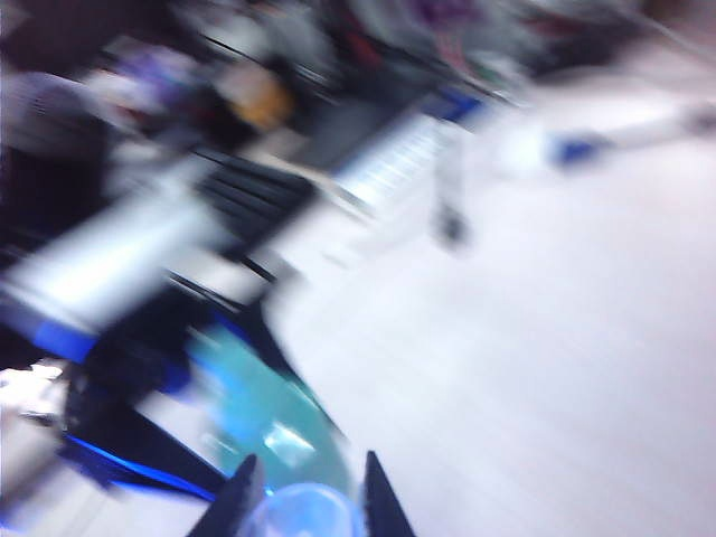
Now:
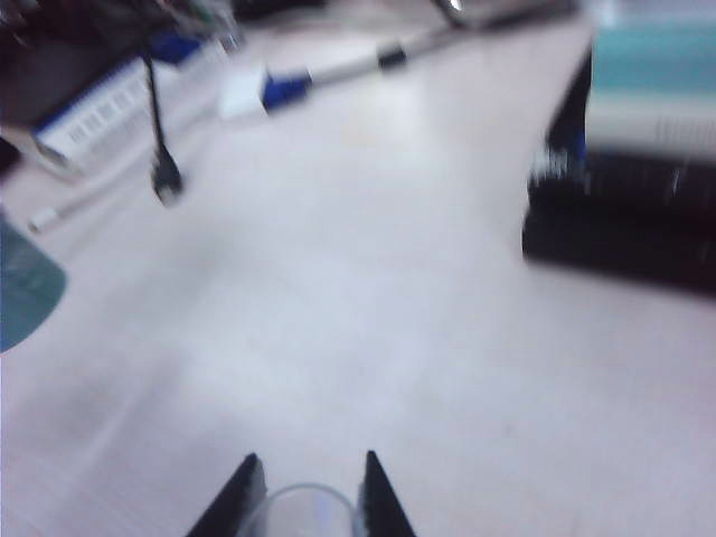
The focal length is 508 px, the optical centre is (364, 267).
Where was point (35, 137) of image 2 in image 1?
[331, 179]
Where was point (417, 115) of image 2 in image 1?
out of view
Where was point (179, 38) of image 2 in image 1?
[461, 95]
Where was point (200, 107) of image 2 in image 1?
[479, 161]
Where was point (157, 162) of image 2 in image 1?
[439, 209]
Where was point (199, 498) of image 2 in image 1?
out of view
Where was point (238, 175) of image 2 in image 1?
[520, 230]
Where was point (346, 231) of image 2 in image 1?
[645, 303]
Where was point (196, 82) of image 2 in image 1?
[475, 136]
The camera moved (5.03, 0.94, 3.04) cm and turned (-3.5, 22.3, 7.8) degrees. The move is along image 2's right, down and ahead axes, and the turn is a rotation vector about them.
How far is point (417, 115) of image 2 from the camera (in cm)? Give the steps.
Match in image 1: out of view, so can't triangulate
Estimated depth ≈ 36.2 cm
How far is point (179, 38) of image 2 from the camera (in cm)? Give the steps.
Match in image 1: (461, 95)
Lens distortion: small
Without the rotation = (461, 95) rotated by (3.5, -22.3, -7.8) degrees = (234, 59)
Disparity in x = 234 - 179 = 55 px
Pixels from centre = 234 - 364 = -130 px
Depth = (focal length * move right - pixels from centre * move ahead) / disparity = (508 * 5.03 - (-130) * 3.04) / 55 = (2555.24 - (-395.2)) / 55 = 2950.44 / 55 = 53.6 cm
